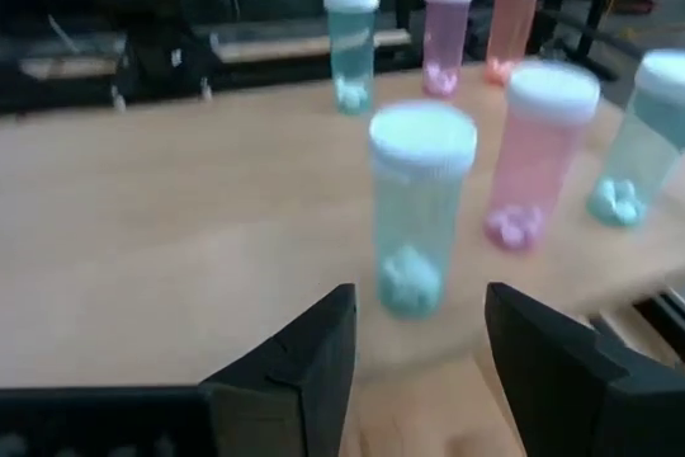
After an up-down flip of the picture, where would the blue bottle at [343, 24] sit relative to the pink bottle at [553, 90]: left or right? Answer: left
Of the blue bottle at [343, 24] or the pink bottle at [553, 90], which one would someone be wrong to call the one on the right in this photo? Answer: the blue bottle
